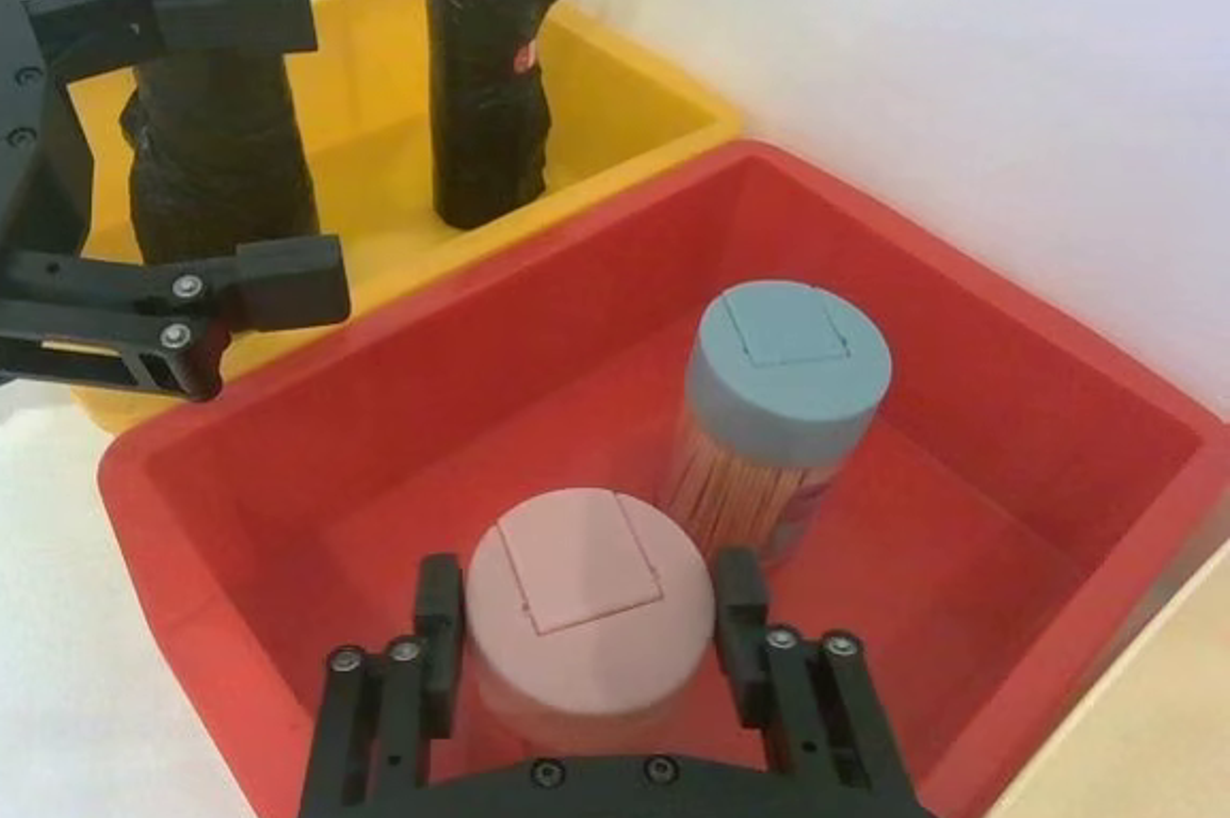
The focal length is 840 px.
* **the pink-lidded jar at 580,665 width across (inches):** 1.7
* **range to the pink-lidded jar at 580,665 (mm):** 139
